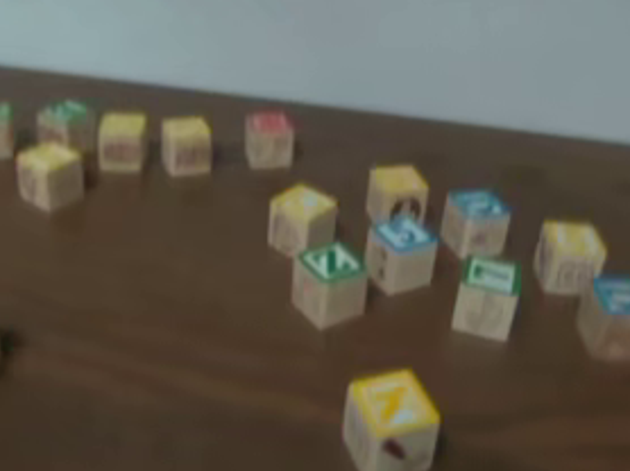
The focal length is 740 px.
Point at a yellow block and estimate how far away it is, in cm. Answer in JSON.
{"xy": [390, 399], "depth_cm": 31.0}
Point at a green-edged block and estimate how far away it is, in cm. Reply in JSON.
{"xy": [492, 275], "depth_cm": 39.1}
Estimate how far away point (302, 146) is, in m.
0.576
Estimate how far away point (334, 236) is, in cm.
47.0
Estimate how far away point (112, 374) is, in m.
0.353
